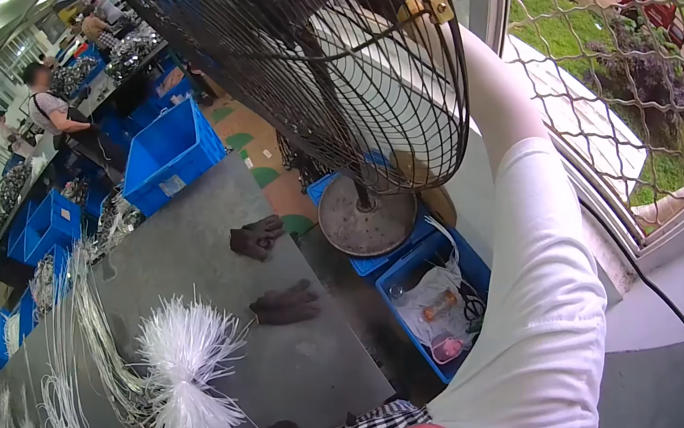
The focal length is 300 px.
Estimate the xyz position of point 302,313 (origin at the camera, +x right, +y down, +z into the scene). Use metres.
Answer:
(-0.100, 0.266, 0.753)

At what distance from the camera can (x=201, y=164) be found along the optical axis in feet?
3.335

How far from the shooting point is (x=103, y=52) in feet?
7.367

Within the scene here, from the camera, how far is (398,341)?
1.250 metres

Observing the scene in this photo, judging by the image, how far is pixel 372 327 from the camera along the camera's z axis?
4.410 feet

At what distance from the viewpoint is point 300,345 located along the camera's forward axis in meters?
0.713

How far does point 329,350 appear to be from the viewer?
27.33 inches

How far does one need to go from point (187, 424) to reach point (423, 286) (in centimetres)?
112.3

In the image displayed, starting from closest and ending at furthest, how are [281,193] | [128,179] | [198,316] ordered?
[198,316], [128,179], [281,193]

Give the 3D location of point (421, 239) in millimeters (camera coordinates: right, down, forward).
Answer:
(335, 109, 1221)

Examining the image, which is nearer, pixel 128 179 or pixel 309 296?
pixel 309 296

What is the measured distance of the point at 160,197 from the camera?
40.15 inches

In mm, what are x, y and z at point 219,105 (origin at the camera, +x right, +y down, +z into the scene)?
(-1089, -972, 2369)

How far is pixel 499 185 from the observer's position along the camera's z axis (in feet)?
0.801

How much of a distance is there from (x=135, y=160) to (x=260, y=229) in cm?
72.6

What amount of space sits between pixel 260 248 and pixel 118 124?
2408mm

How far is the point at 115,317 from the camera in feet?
2.675

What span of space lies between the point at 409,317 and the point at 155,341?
1.053m

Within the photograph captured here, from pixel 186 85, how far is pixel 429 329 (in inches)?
104.91

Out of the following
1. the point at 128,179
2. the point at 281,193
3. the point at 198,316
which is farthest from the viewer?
the point at 281,193

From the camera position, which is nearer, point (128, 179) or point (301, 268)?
point (301, 268)

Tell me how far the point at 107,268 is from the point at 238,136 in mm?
1451
